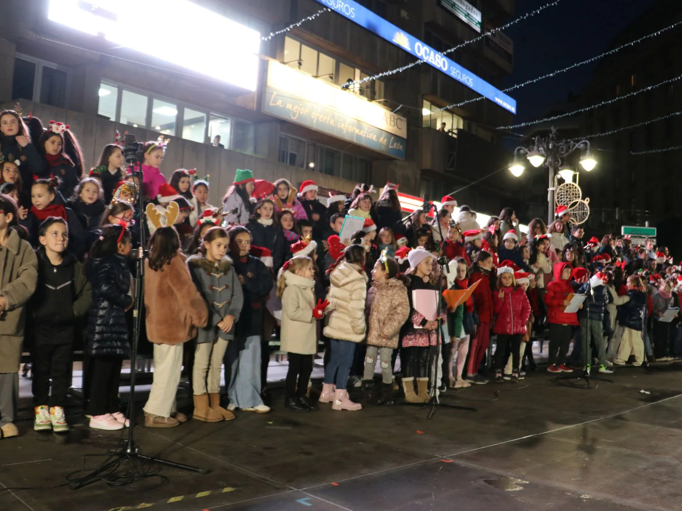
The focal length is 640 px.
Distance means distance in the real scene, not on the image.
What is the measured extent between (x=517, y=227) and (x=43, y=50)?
39.9ft

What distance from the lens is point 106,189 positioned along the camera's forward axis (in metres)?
8.29

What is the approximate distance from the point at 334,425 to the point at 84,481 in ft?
9.48

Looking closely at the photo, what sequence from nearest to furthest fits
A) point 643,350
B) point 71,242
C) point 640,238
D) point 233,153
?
point 71,242
point 643,350
point 233,153
point 640,238

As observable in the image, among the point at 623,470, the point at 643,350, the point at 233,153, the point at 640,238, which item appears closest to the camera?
the point at 623,470

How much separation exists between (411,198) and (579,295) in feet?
50.0

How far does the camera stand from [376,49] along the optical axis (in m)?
26.8

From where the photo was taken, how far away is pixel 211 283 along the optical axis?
6915 millimetres

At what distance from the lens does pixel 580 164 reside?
15837 millimetres

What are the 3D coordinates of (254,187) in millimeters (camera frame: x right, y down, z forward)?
(-1341, -1050, 9923)

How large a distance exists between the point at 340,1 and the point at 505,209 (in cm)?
833

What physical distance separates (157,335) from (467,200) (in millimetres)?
30156

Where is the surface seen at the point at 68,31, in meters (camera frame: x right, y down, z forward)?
(-6.59, -5.43, 15.59)

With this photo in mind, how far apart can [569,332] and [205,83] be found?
41.8ft

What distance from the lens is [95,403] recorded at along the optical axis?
245 inches

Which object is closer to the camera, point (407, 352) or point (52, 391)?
point (52, 391)

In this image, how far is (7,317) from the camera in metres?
5.74

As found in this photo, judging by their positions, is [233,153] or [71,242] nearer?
[71,242]

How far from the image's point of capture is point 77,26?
51.7ft

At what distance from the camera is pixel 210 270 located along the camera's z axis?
6.92 m

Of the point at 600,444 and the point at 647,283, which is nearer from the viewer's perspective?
the point at 600,444

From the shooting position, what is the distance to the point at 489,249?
11206 millimetres

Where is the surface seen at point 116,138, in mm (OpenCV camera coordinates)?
(-2769, -1442, 7953)
